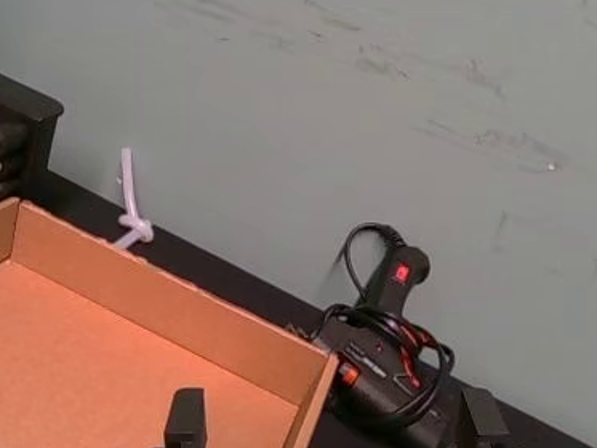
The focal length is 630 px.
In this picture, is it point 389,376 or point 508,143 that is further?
point 508,143

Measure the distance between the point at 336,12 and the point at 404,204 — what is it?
12.5 cm

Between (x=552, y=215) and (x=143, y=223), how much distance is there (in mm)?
262

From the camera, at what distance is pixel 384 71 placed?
37.5 centimetres

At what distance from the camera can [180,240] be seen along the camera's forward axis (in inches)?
17.62

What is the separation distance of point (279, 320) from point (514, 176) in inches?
6.75

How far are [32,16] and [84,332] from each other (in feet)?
0.785

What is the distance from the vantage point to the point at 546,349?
0.407 meters

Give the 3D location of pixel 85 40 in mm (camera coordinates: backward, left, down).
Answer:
(-434, 146, -126)

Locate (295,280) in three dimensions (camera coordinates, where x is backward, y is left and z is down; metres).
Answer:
(-0.445, 0.002, 0.040)

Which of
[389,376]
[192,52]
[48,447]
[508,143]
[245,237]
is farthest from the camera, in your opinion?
[245,237]

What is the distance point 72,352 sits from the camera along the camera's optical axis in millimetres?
323

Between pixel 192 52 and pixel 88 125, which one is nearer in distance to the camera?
pixel 192 52

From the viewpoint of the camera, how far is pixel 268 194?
42.8 cm

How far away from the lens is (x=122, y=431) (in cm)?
29.3

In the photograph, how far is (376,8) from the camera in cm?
36.4

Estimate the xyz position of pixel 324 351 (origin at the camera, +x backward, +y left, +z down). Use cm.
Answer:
(-33.7, -1.4, 6.8)

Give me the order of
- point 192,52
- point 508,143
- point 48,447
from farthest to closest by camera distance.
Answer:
point 192,52, point 508,143, point 48,447

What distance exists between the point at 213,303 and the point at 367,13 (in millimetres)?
189

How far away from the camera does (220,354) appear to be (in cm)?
34.8

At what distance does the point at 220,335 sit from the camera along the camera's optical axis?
344 mm

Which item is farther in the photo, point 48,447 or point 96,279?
point 96,279

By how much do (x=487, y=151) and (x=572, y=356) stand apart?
0.483 feet
